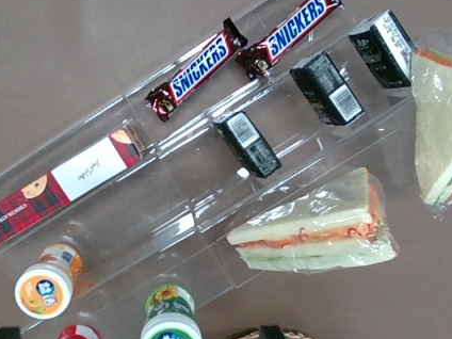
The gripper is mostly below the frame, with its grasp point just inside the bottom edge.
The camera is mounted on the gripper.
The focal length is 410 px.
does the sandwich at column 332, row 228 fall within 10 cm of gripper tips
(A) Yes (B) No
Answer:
B
